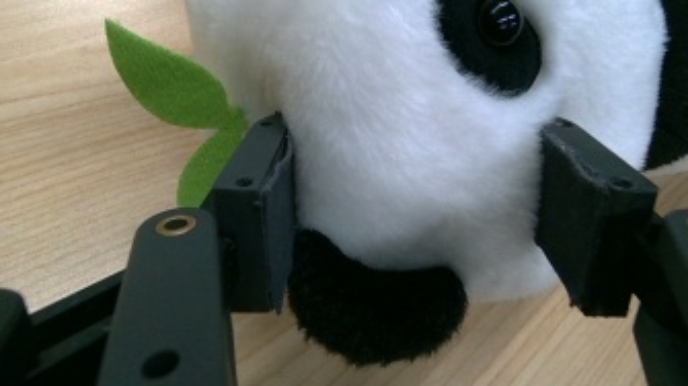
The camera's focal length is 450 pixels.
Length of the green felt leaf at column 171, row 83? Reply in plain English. 1.4 inches end to end.
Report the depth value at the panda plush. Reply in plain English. The depth is 3.2 inches.
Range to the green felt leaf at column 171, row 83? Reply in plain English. 4.3 inches from the camera.
